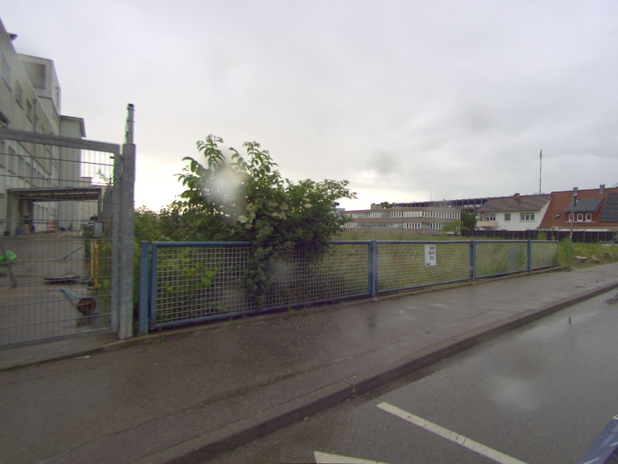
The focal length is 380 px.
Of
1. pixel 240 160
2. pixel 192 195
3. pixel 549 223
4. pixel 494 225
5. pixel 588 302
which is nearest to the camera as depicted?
pixel 192 195

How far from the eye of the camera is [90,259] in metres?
4.16

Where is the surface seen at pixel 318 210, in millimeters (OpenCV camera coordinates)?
(151, -349, 6451)

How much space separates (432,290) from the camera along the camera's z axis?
8.42m

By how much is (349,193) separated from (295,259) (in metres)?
1.73

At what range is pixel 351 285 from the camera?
23.3 ft

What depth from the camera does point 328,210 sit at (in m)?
6.25

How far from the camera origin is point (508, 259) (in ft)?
38.8

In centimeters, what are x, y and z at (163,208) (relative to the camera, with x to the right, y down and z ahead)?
(-297, -46, 790)

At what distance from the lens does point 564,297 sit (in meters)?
8.06

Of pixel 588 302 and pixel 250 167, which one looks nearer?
pixel 250 167

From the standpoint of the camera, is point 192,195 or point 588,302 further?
point 588,302

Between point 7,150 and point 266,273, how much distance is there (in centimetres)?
2779

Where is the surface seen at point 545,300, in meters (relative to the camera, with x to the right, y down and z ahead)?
(4.76, 1.32, 7.61)

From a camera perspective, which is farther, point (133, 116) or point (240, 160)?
point (240, 160)

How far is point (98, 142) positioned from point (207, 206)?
2.31 metres

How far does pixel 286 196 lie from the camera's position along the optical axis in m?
6.10

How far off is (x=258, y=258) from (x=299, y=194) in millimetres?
1290

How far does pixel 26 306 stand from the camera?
19.4ft

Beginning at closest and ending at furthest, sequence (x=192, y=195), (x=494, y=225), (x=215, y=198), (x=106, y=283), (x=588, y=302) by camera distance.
1. (x=106, y=283)
2. (x=192, y=195)
3. (x=215, y=198)
4. (x=588, y=302)
5. (x=494, y=225)

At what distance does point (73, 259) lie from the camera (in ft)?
13.4

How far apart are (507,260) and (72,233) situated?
11865 millimetres

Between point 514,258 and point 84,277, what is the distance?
12322 mm
